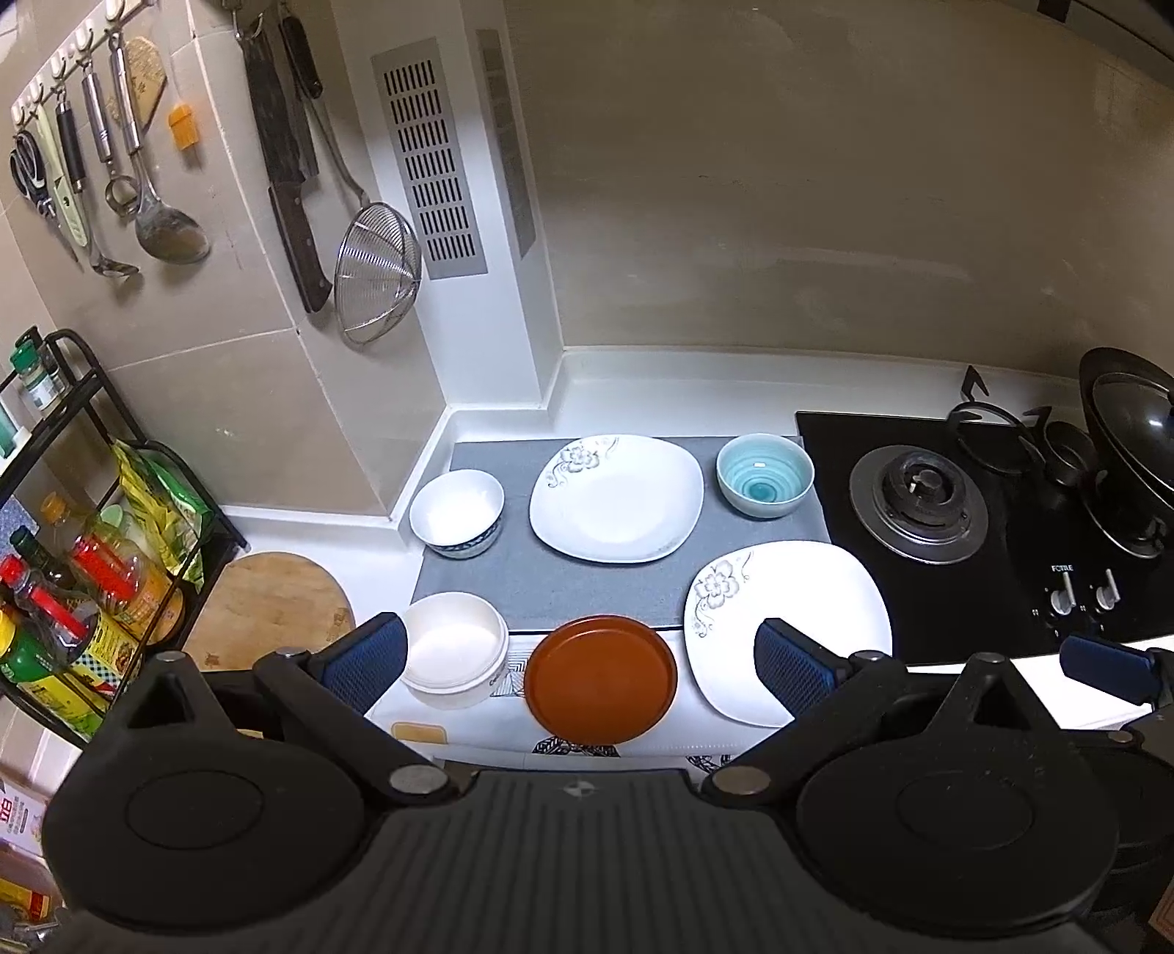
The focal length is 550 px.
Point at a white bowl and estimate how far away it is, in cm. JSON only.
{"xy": [454, 514], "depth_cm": 65.8}
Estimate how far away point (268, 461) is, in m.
0.605
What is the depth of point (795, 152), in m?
0.570
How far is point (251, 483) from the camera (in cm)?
64.4
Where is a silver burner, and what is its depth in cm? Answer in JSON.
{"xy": [939, 528], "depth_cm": 57.3}
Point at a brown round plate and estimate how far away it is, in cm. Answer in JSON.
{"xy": [601, 680], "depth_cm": 51.5}
